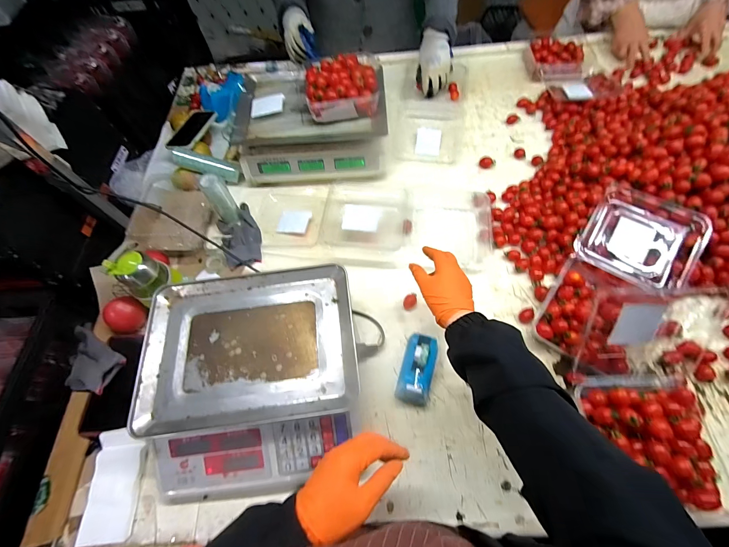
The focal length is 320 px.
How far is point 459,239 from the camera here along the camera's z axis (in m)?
0.691

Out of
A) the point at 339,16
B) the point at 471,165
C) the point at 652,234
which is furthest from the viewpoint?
the point at 339,16

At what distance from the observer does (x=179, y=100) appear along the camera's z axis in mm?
936

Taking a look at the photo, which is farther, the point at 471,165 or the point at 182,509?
the point at 471,165

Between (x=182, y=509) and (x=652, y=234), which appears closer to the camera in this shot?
(x=182, y=509)

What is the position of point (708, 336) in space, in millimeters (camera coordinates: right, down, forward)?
(612, 112, 565)

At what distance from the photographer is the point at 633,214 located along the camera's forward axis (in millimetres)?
606

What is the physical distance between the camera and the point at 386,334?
1.984 ft

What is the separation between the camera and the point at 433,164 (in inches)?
31.43

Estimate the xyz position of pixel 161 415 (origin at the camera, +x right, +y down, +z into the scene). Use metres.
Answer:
(-0.293, 0.205, 0.458)

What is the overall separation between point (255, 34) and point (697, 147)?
254.6 centimetres

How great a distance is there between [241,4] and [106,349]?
2.448 m

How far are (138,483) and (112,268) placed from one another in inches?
13.81

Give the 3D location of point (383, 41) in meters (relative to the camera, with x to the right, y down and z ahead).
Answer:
(0.058, -0.687, 0.939)

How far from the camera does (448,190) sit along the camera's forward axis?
752 millimetres

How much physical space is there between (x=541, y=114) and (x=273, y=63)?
0.811 m

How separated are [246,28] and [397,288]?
243.3 cm

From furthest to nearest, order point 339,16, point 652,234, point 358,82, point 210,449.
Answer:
point 339,16 > point 358,82 > point 652,234 > point 210,449

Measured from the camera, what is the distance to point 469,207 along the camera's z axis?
0.733 meters

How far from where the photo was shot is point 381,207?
711mm

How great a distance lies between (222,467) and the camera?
48.1 centimetres

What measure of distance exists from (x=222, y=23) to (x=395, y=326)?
2.487m
